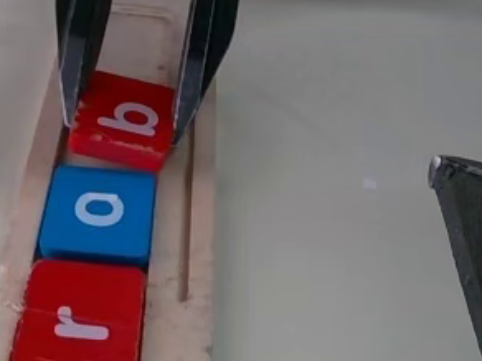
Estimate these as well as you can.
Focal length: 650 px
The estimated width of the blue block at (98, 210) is three centimetres.
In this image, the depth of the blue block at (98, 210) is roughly nineteen centimetres.
